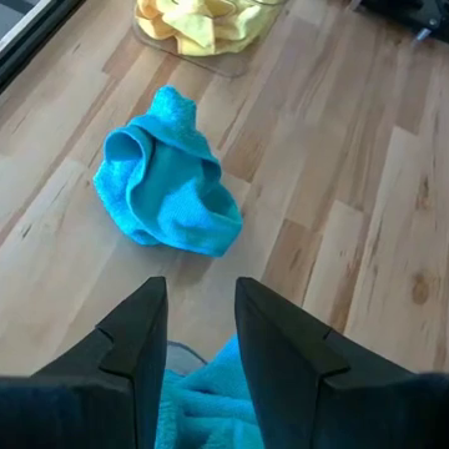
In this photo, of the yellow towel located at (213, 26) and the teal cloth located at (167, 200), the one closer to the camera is the teal cloth.
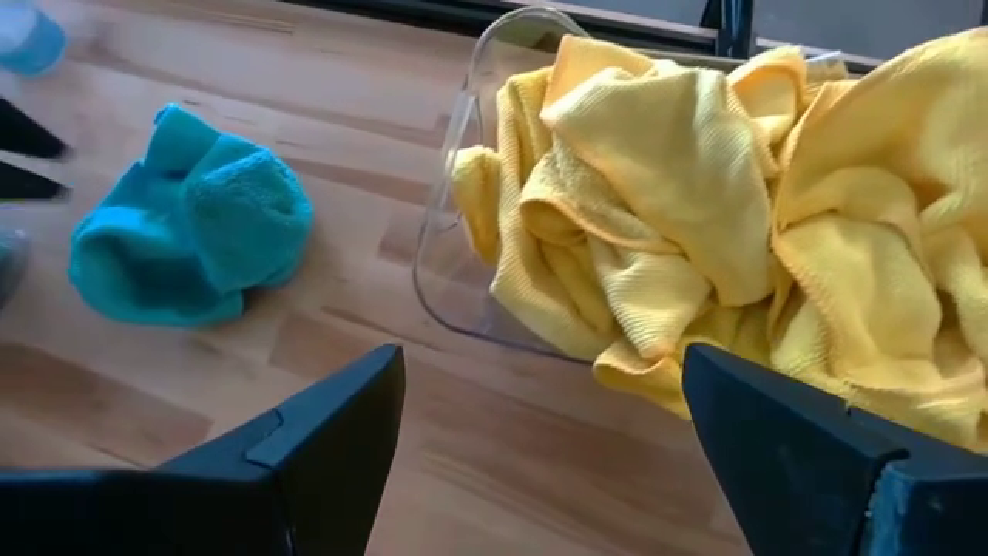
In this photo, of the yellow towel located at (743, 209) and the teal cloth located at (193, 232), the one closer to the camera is the yellow towel.
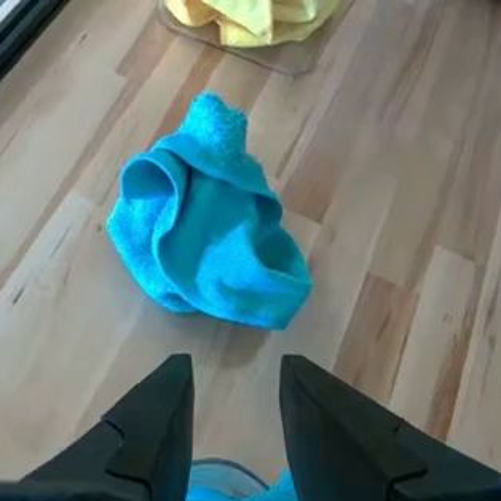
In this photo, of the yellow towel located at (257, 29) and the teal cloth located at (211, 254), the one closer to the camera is the teal cloth.
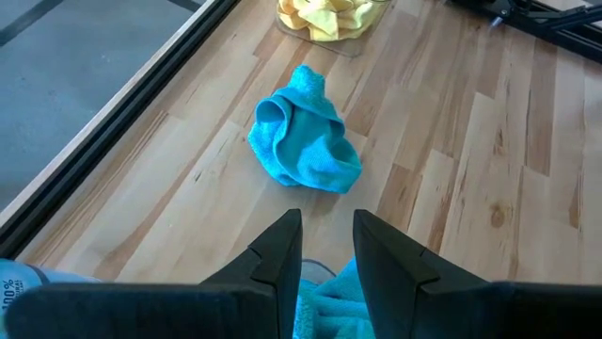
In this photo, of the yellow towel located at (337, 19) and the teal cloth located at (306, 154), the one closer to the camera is the teal cloth.
